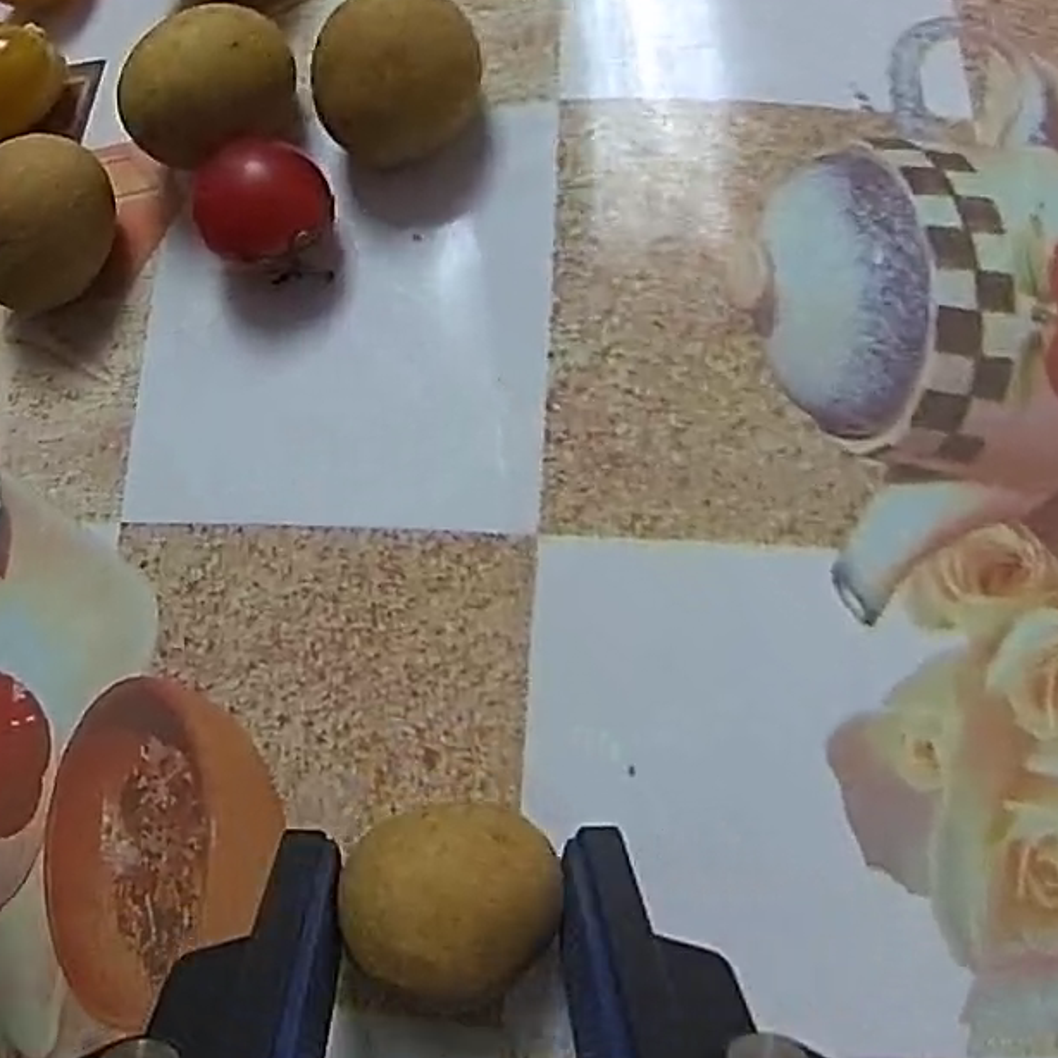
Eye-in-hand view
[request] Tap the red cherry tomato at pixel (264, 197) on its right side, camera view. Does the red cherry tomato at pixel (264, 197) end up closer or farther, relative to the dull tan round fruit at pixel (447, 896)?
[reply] farther
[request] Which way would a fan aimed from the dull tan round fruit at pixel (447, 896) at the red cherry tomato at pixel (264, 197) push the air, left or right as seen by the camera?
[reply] left
